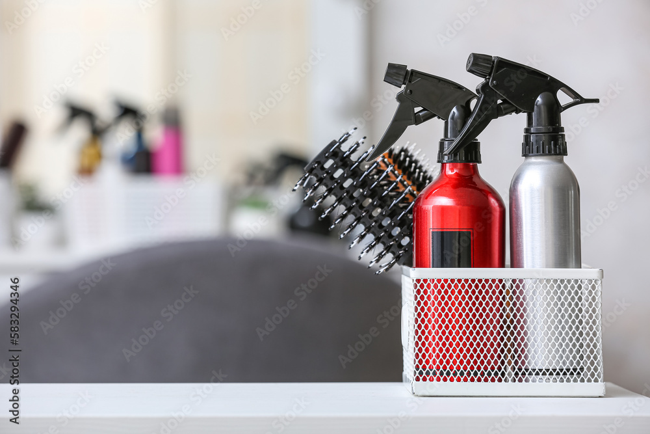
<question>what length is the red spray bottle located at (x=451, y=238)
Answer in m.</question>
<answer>around 0.221 m</answer>
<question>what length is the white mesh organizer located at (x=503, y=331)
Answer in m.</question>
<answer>around 0.143 m</answer>
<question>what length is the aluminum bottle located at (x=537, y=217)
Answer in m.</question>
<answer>around 0.229 m</answer>
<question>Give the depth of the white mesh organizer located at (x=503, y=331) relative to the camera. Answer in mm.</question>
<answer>634 mm.</answer>
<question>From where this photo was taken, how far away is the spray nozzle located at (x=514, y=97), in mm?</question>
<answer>Close to 638 mm.</answer>
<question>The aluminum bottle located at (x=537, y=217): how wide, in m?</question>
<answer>Roughly 0.049 m.</answer>
